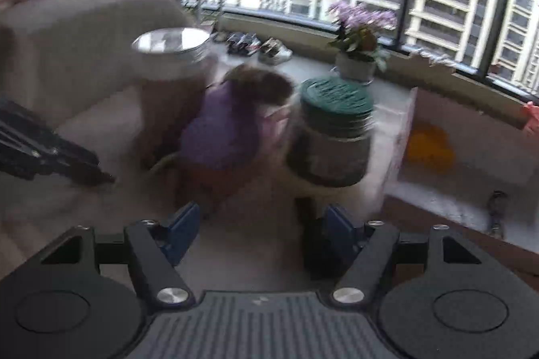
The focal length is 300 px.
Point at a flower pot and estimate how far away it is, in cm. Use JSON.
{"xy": [352, 69], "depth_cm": 187.1}
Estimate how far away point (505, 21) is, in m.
1.545
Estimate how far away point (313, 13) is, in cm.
231.2
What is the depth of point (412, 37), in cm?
202.5
